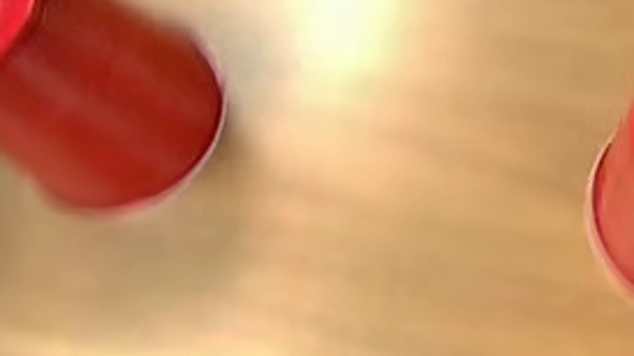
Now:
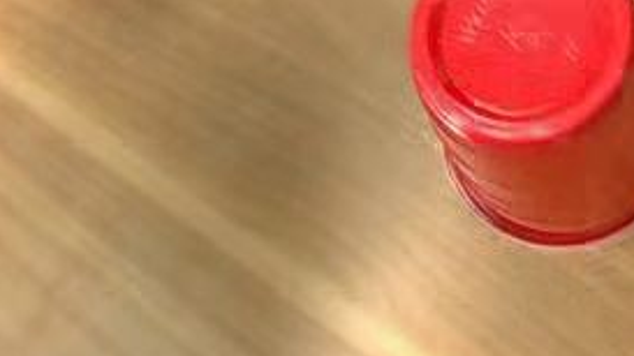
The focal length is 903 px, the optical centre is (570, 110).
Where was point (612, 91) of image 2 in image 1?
[33, 14]
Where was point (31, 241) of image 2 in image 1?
out of view
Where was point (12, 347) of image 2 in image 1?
out of view
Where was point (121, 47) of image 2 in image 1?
out of view
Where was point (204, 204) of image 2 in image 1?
out of view
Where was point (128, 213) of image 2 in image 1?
out of view
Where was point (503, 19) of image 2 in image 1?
out of view
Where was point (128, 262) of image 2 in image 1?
out of view
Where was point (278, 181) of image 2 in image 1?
out of view
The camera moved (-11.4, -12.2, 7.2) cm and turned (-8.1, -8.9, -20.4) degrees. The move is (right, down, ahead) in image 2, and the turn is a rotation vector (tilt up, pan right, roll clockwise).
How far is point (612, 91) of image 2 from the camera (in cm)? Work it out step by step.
Match in image 1: (33, 14)
Lens distortion: too large to triangulate
Depth by eye ~ 23.6 cm
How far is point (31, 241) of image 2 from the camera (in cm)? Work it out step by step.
Match in image 1: out of view, so can't triangulate
Depth by eye ~ 36.0 cm
